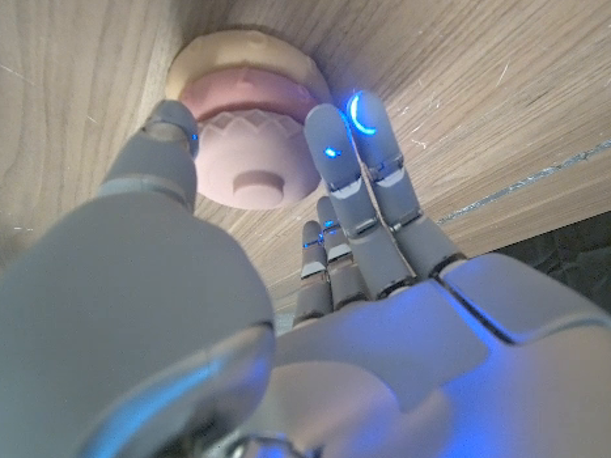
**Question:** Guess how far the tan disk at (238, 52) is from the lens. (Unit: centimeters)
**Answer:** 14.2 cm

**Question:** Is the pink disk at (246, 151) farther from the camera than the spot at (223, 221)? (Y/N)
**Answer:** N

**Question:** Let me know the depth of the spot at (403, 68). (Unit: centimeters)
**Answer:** 16.8 cm

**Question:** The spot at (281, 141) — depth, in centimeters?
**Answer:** 13.7 cm

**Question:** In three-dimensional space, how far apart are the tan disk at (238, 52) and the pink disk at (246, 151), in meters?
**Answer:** 0.043 m

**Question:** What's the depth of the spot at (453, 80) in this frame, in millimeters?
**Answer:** 177 mm

